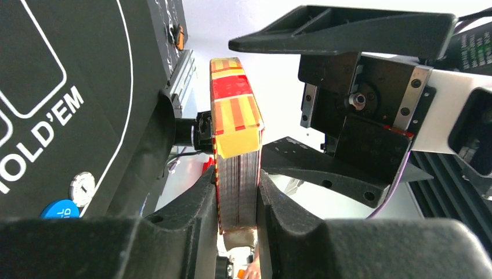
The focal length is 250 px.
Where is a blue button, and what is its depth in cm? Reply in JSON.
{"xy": [62, 208], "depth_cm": 25.0}
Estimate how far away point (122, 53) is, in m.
0.361
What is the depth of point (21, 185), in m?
0.211
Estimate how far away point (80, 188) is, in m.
0.281
